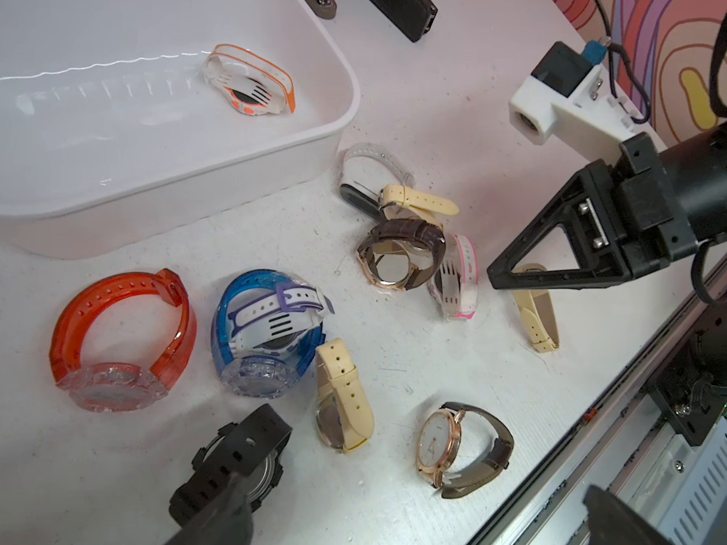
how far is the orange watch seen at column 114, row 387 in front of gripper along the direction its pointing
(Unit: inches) 3.1 in
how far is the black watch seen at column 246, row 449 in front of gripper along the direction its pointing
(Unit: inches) 2.2 in
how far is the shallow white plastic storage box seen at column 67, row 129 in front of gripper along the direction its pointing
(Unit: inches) 8.1 in
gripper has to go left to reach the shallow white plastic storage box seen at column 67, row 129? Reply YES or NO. YES
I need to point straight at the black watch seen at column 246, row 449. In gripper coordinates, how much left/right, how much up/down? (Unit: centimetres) left 7.6 cm, down 3.9 cm
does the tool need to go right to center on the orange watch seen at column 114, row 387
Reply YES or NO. NO
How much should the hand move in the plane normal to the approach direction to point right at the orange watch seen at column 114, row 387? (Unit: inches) left 5.8 in, down 1.0 in
